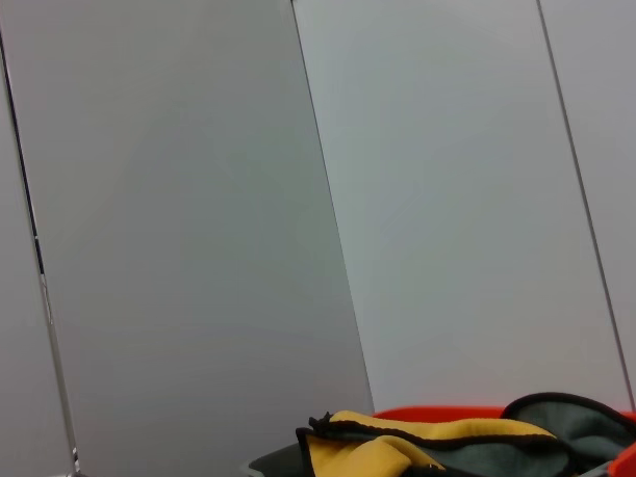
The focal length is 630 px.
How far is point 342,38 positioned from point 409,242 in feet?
1.01

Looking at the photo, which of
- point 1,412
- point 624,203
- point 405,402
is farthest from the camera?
point 405,402

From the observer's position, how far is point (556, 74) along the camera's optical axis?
0.63m

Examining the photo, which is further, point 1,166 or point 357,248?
point 357,248

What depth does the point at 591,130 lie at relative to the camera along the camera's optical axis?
59.9cm

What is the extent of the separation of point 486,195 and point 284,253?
0.30m

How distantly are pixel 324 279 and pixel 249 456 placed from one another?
0.834ft

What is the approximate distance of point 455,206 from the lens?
0.73m

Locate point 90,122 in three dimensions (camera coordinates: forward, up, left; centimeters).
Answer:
(80.4, 14.7, 28.8)

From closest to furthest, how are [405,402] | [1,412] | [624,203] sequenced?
[624,203], [1,412], [405,402]

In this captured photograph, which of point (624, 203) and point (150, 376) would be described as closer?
point (624, 203)

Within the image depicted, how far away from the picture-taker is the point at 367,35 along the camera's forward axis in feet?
2.76

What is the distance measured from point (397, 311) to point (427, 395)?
0.369ft

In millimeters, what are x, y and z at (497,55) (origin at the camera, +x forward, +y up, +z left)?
(680, 196, -191)

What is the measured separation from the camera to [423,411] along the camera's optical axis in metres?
0.77

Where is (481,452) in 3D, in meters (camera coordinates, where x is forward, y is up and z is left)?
(0.540, -0.183, -0.140)

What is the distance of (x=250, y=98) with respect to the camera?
2.937 feet

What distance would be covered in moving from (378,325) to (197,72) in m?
0.43

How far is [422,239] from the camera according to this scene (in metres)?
0.78

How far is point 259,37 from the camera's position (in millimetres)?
919

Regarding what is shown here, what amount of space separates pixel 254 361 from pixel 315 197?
0.25 meters

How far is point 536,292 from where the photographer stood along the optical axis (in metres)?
0.66

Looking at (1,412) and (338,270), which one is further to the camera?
(338,270)
